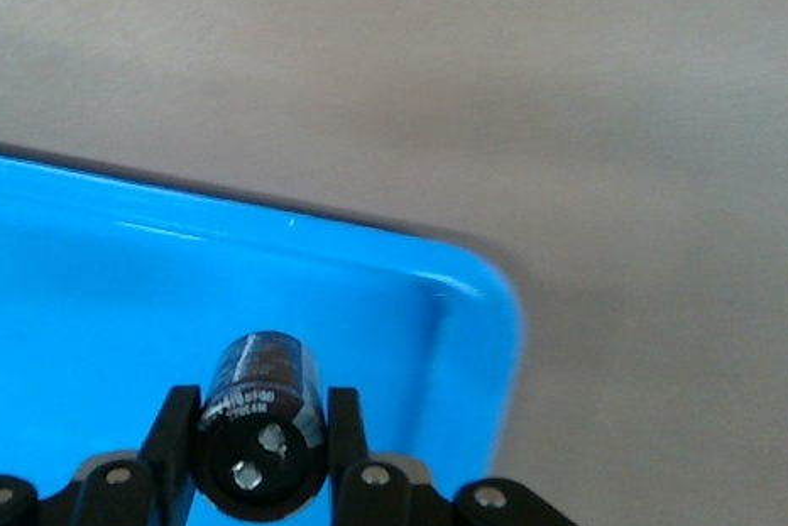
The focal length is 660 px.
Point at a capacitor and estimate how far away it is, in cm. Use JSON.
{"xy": [257, 447], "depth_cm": 14.1}
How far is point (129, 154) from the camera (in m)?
0.281
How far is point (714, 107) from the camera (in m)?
0.261
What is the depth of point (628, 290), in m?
0.276
